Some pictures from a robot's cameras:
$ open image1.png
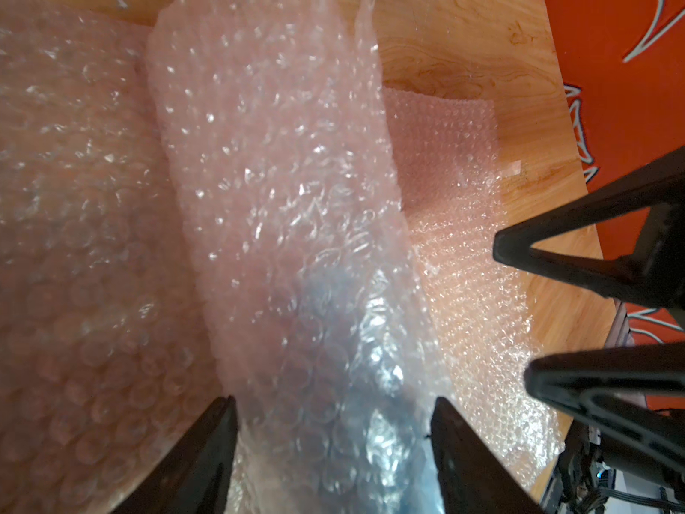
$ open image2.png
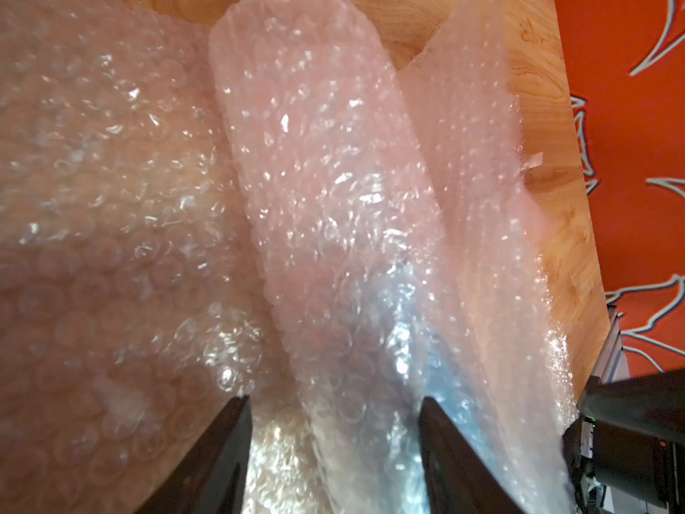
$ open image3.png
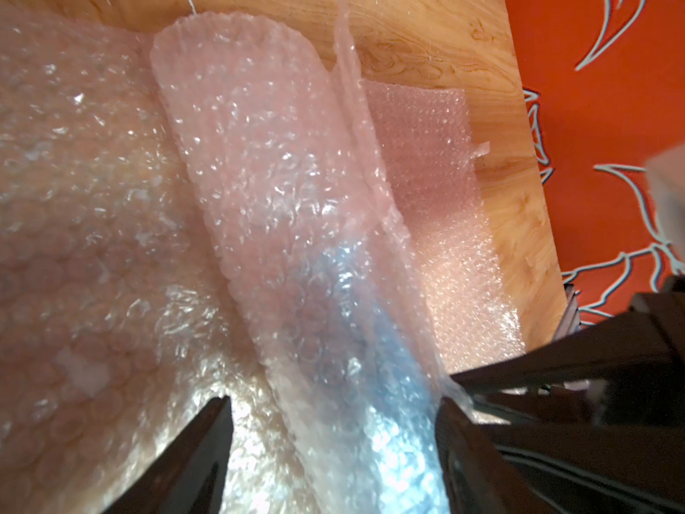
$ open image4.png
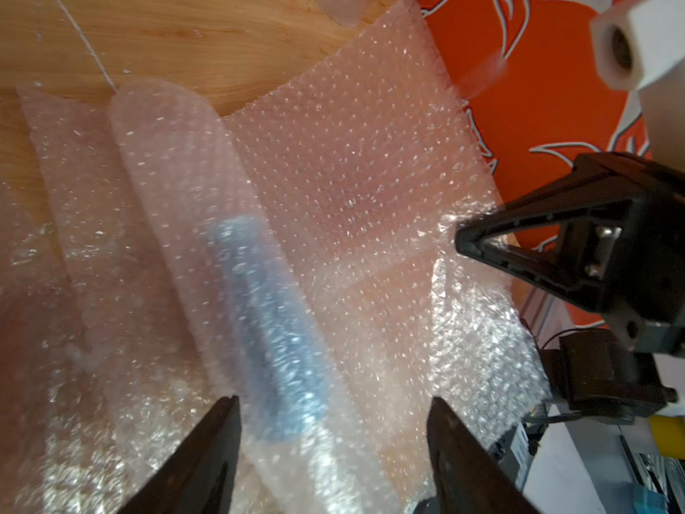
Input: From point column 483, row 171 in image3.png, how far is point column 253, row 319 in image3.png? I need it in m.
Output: about 0.321 meters
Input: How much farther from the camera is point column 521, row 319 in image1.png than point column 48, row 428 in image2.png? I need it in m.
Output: 0.209 meters
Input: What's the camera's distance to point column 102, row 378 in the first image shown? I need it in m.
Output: about 0.098 meters
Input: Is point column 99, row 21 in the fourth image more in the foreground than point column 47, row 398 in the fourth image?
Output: no
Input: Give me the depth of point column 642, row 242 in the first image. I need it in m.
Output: about 0.133 meters
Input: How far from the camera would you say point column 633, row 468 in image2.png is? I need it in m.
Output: about 0.313 meters
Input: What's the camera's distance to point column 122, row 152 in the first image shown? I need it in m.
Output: about 0.105 meters
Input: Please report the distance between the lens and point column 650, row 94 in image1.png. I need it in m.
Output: about 0.458 meters
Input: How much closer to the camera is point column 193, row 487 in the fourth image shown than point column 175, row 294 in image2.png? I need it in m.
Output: 0.032 meters
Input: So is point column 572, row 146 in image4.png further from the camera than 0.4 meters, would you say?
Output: yes
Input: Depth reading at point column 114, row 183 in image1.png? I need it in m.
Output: about 0.102 meters
